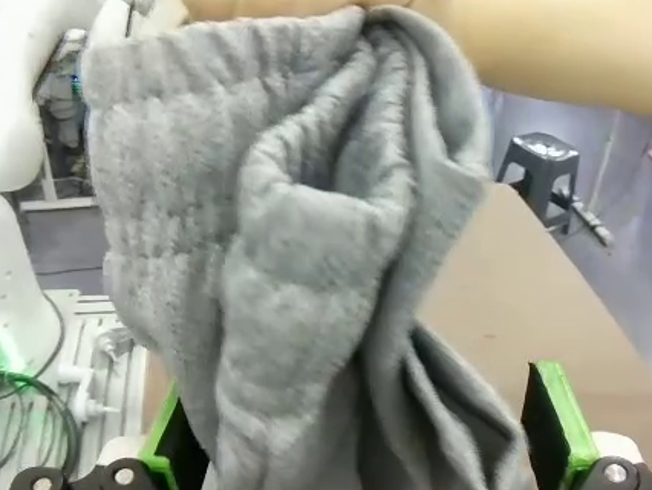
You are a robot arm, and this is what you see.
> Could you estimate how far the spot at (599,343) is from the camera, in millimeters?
642 mm
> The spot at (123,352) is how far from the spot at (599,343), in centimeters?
66.7 cm
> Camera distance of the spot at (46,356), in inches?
29.7 in
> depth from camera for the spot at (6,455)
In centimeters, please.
61.8 cm
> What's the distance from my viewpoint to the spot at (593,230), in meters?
2.422 m
